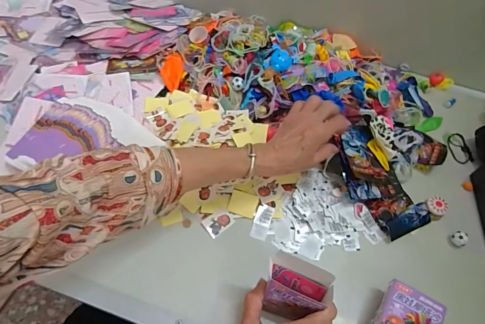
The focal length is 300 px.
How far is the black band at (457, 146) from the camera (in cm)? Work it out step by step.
Opposite edges: (450, 133), (466, 163)
Actual size: about 6.1 cm
Apparent size = sqrt((466 - 450)^2 + (163 - 133)^2) = 34 px
Distance = focal length * actual size / apparent size = 300 * 6.1 / 34 = 53.8 cm
